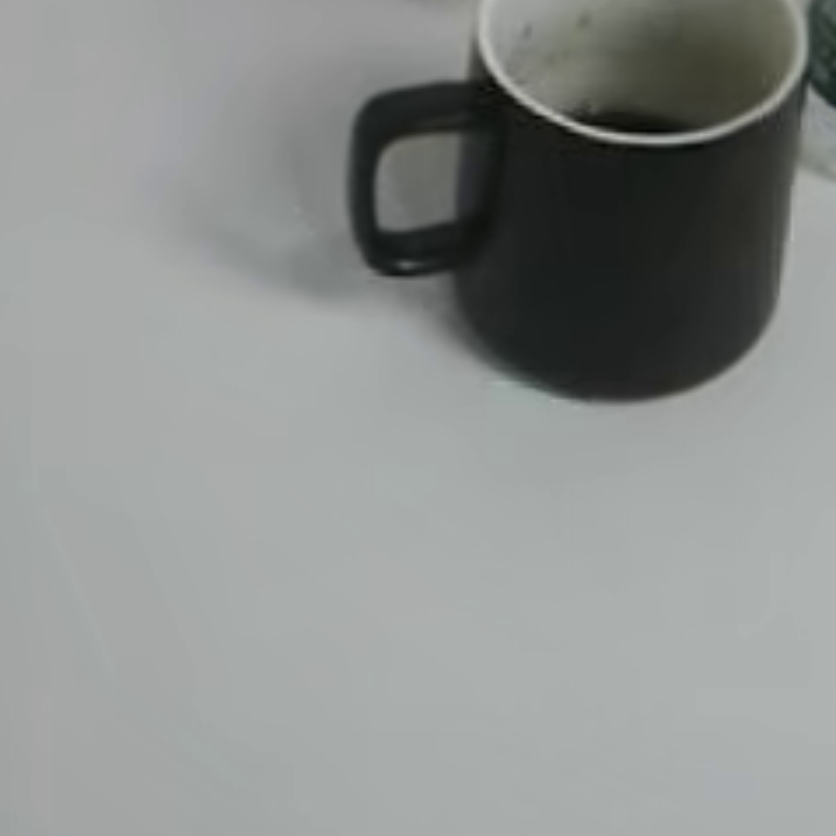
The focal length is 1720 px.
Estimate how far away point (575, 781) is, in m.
0.39
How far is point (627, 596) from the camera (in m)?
0.42
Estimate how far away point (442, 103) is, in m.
0.42
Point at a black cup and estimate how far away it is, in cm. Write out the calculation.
Location: (627, 162)
Edge pixels: (350, 130), (791, 182)
Size in pixels = sqrt((791 - 350)^2 + (182 - 130)^2) = 444 px
True size ≈ 10.8 cm
Distance from the camera = focal length * true size / size in pixels = 1720 * 10.8 / 444 = 41.8 cm
